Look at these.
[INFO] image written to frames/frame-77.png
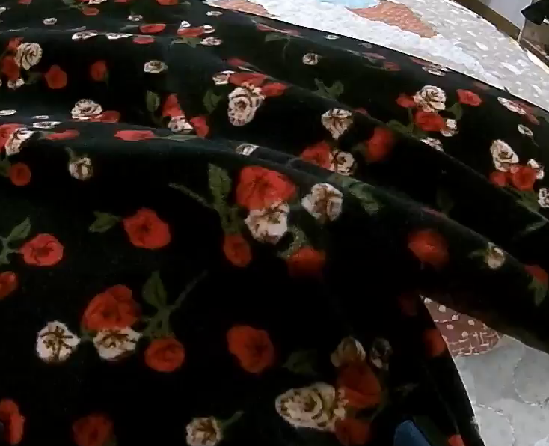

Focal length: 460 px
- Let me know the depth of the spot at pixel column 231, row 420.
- 10.2 cm
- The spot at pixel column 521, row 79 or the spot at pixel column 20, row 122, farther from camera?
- the spot at pixel column 521, row 79
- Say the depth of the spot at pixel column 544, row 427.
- 11.3 cm
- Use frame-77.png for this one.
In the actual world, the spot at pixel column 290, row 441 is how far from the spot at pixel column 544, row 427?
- 8.3 cm
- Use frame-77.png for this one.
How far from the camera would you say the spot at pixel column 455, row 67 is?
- 29.3 cm
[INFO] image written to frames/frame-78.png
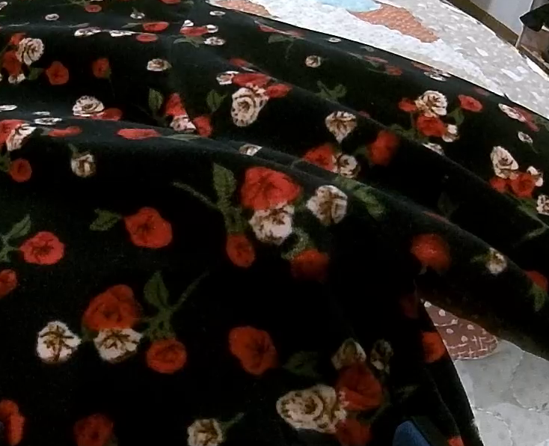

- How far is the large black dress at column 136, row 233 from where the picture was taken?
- 13.0 cm
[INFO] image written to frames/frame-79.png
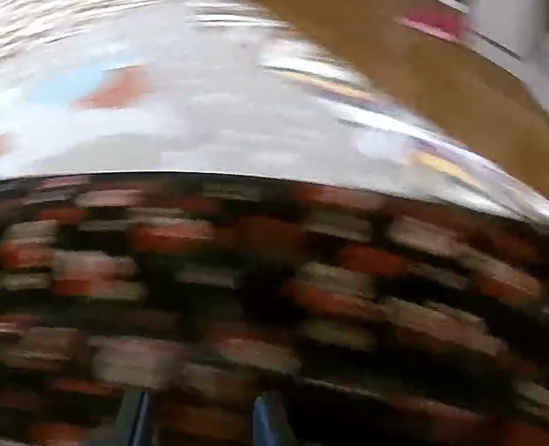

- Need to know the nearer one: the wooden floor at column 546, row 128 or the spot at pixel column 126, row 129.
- the spot at pixel column 126, row 129
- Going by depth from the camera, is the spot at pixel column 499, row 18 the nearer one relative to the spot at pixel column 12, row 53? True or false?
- false
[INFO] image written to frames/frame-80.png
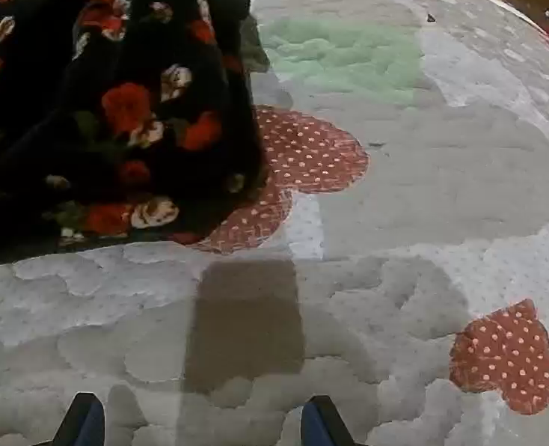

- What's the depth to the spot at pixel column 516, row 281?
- 16.2 cm
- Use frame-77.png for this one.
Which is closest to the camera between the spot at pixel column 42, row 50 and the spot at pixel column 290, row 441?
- the spot at pixel column 290, row 441
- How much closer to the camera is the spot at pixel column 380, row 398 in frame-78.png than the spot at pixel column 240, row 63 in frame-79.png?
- 27.2 cm
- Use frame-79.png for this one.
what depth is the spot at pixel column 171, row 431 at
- 15.5 cm
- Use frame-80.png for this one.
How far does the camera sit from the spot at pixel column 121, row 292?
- 15.3 cm
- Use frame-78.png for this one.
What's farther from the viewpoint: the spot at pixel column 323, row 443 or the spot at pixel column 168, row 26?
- the spot at pixel column 168, row 26
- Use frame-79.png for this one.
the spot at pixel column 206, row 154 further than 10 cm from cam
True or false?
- true
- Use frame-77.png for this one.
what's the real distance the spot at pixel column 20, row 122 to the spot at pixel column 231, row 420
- 13.6 cm
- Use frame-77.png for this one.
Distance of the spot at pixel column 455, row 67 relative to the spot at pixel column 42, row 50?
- 25.9 cm
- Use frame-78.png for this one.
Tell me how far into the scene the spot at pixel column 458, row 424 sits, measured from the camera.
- 10.7 cm
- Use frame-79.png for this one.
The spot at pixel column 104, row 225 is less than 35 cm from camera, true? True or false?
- true
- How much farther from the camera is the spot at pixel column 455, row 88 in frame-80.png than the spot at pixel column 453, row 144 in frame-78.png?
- 4.9 cm
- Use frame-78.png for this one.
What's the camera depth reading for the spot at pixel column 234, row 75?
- 17.6 cm
